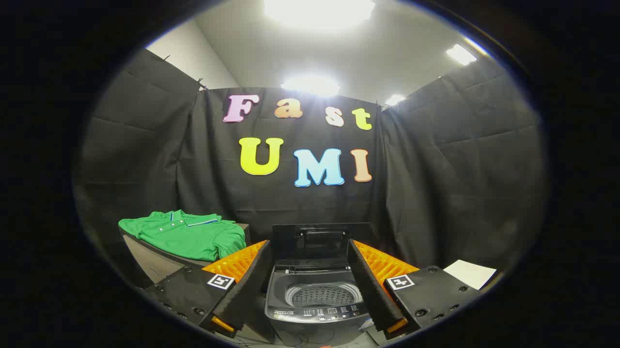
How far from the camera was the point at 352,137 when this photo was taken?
1294 millimetres

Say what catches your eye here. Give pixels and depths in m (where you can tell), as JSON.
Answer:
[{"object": "washing machine", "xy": [317, 302]}, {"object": "green polo shirt", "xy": [186, 234], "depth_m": 0.295}]

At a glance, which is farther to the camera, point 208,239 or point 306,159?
point 306,159

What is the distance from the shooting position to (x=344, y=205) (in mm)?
1168

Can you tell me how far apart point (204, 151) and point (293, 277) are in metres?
1.074

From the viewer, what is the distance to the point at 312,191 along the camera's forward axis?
112.6cm

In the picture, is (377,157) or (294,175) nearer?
(294,175)

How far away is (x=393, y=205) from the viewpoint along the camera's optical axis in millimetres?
1086

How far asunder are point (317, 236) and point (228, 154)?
920 mm

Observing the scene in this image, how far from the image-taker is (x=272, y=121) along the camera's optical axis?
1171mm

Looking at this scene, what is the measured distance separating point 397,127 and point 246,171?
134.8 cm

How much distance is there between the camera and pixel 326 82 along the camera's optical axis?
2.514 meters

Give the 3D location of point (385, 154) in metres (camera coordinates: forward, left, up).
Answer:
(1.280, -0.632, 0.267)

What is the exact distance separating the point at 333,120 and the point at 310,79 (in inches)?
77.51

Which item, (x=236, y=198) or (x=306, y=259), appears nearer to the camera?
(x=306, y=259)

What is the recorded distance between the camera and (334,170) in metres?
1.180

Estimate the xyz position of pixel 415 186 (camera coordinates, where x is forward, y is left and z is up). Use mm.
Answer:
(1002, -753, -47)

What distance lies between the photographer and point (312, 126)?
122.3 cm
